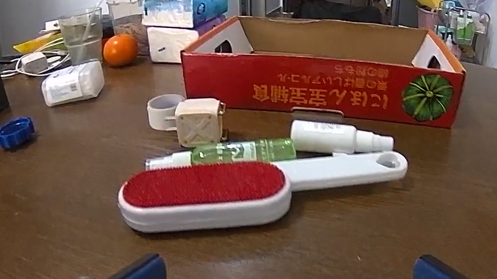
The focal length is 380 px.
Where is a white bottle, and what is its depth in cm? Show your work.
Position in the image: (310, 137)
Opposite edges: (291, 135), (393, 144)
Span in pixels = √((393 − 291)² + (144 − 135)²) = 102 px
Real span ≈ 9.6 cm
Depth = focal length × real span / span in pixels = 380 × 9.6 / 102 = 35.8 cm
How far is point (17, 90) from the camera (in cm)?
55.1
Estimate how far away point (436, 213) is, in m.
0.293
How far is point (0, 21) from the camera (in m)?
3.183
